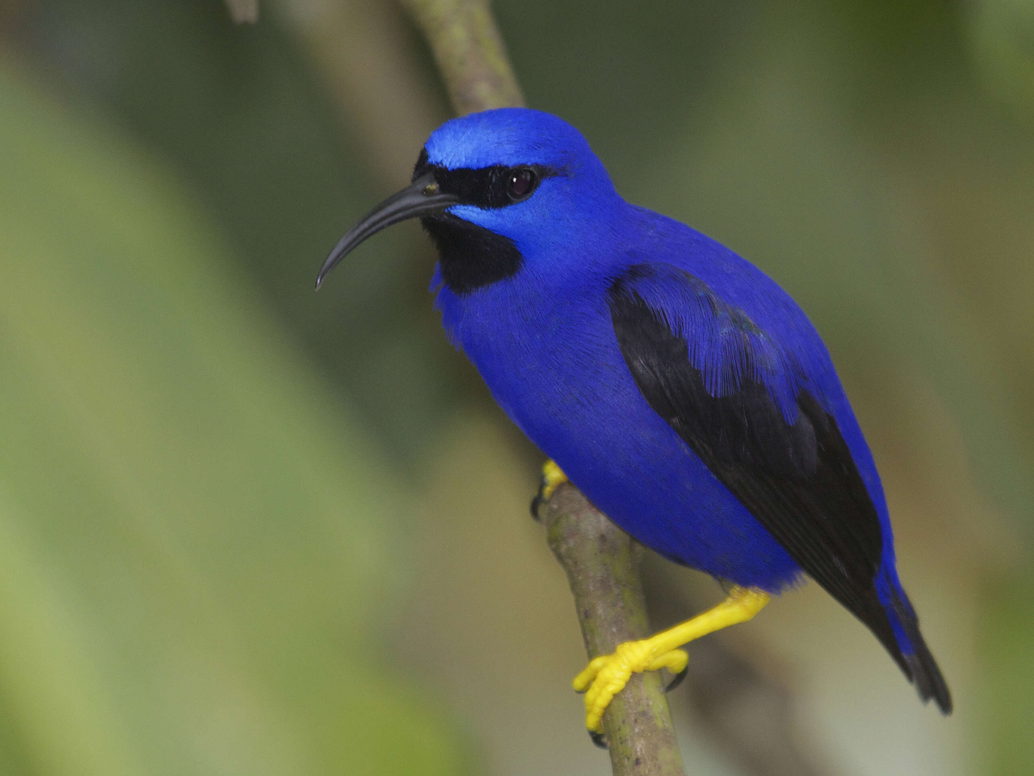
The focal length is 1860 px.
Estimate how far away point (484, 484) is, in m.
0.322
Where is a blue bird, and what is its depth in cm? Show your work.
Location: (655, 381)
Opposite edges: (435, 135), (944, 708)
Apparent span = √((944 - 435)² + (708 - 135)²) = 766 px
True span ≈ 9.3 cm
Distance = focal length · true span / apparent span = 1860 · 9.3 / 766 = 22.6 cm
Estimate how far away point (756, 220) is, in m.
0.284
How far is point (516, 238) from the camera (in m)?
0.225
